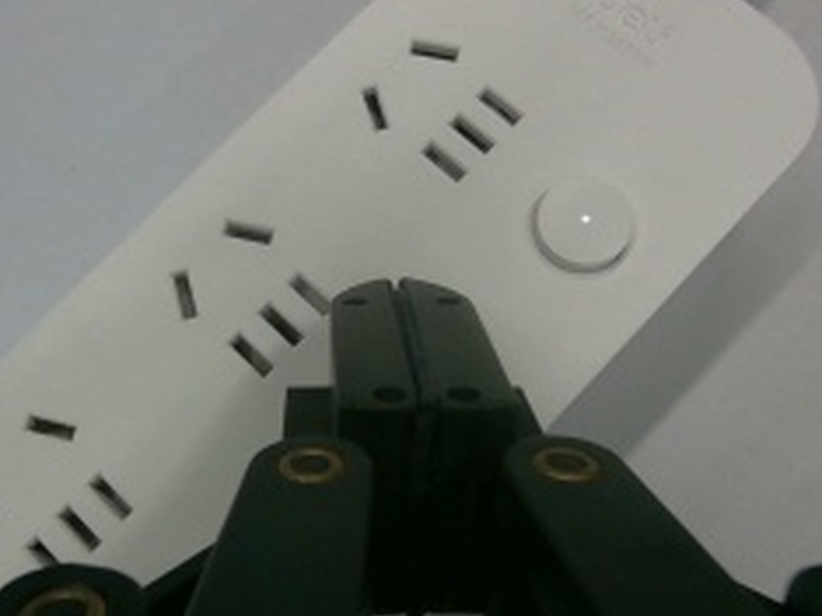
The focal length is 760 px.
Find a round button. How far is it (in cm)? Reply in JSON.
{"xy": [582, 211], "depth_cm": 11.3}
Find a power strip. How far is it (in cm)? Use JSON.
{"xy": [519, 145], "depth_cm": 11.7}
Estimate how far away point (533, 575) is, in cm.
6.8
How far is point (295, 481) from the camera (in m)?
0.073
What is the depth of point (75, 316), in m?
0.116
